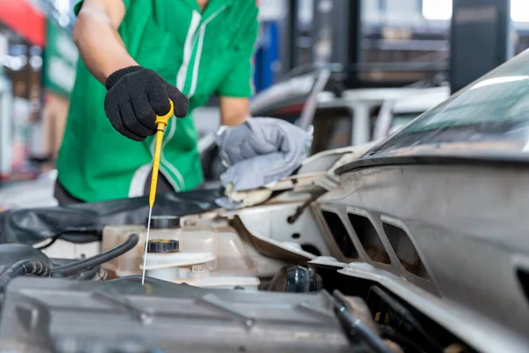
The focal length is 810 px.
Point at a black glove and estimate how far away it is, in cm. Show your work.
Position in the image: (140, 101)
Edge pixels: (105, 101), (187, 100)
Span in pixels = sqrt((187 - 105)^2 + (101 - 100)^2) = 82 px
True span ≈ 11.5 cm
Depth = focal length * true span / span in pixels = 810 * 11.5 / 82 = 113.6 cm
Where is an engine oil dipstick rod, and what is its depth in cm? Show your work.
Position in the image: (153, 179)
Edge pixels: (141, 283), (169, 100)
Span in pixels = sqrt((169 - 141)^2 + (283 - 100)^2) = 185 px
True span ≈ 26.2 cm
Depth = focal length * true span / span in pixels = 810 * 26.2 / 185 = 114.7 cm
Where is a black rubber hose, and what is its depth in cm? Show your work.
Position in the image: (97, 258)
Edge pixels: (54, 274), (138, 239)
Span in pixels = sqrt((138 - 54)^2 + (274 - 239)^2) = 91 px
True span ≈ 13.4 cm
Depth = focal length * true span / span in pixels = 810 * 13.4 / 91 = 119.3 cm
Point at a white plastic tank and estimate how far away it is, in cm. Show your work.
Position in the image: (184, 255)
Edge pixels: (103, 241), (255, 266)
Span in pixels = sqrt((255 - 103)^2 + (266 - 241)^2) = 154 px
True span ≈ 23.5 cm
Depth = focal length * true span / span in pixels = 810 * 23.5 / 154 = 123.6 cm
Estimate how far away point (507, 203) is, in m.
0.844
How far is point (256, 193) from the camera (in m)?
1.378
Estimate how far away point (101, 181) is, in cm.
167.3
